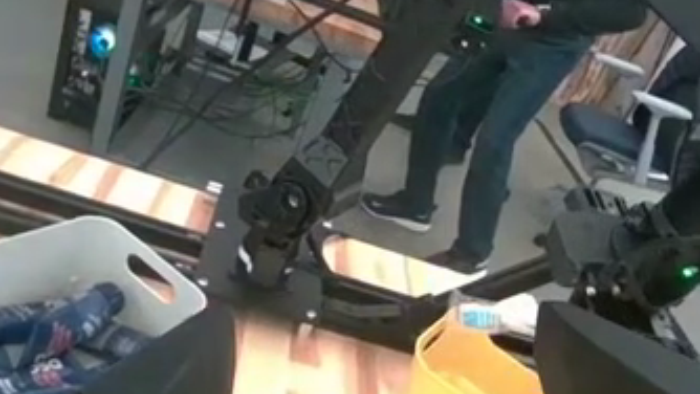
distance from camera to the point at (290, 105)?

315 centimetres

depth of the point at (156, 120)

268 centimetres

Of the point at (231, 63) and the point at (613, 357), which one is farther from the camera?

the point at (231, 63)

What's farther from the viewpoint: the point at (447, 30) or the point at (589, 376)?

the point at (447, 30)

